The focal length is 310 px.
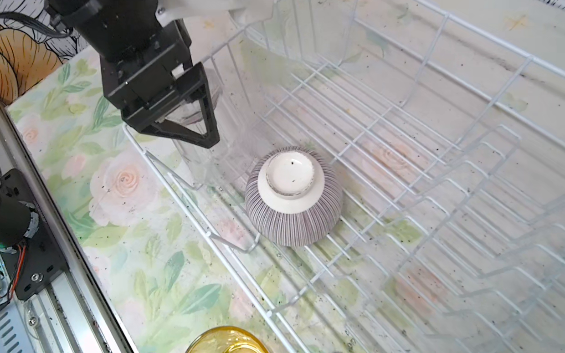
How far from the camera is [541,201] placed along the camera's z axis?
1.241 feet

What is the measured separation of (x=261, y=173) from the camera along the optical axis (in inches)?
12.98

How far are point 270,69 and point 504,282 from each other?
385 millimetres

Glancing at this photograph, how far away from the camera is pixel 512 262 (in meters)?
0.350

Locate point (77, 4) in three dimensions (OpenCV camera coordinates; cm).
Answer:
(-12.4, -9.6, 17.4)

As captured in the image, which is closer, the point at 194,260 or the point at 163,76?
the point at 163,76

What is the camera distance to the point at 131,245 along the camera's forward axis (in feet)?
1.236

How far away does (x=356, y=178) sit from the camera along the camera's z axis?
0.401 m

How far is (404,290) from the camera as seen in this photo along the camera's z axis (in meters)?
0.341

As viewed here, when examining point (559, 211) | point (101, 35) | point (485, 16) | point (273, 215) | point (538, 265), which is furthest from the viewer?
point (485, 16)

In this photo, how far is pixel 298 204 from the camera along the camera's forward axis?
1.020ft

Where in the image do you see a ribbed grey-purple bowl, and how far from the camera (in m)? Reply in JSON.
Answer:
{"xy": [294, 195], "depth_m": 0.306}

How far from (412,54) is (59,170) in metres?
0.552

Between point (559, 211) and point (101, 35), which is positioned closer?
point (101, 35)

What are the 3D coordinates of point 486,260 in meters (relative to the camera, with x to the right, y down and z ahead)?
(0.212, 0.085, 0.352)

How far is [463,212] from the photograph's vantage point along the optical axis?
37.7 centimetres

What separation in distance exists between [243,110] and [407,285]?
0.302 m

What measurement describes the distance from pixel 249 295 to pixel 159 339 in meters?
0.161
